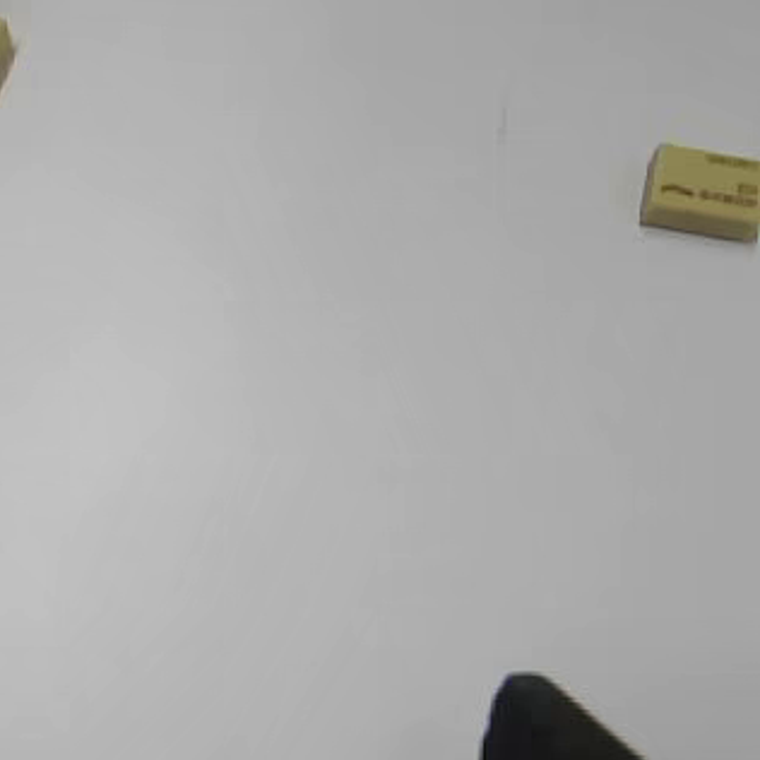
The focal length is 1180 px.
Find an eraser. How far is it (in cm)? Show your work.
Pixel: (701, 191)
Opposite edges: (699, 232), (712, 153)
Apparent span = sqrt((712 - 699)^2 + (232 - 153)^2) = 80 px
Real span ≈ 2.2 cm
Distance = focal length * real span / apparent span = 1180 * 2.2 / 80 = 32.5 cm
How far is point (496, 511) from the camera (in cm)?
32.4
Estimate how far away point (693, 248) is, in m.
0.345
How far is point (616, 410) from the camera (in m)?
0.332
